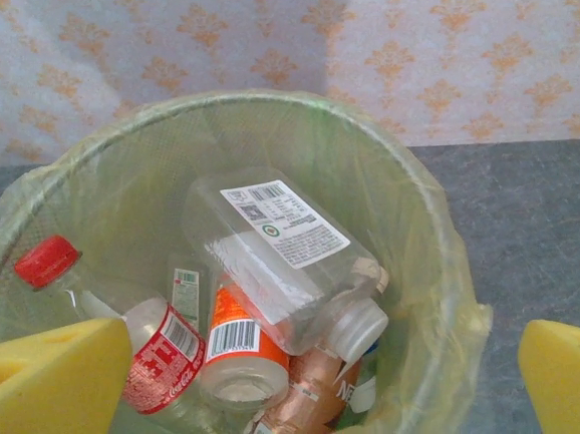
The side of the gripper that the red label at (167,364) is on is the left.
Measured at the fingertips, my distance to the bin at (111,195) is twenty-four centimetres.
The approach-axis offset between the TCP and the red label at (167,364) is eleven centimetres.
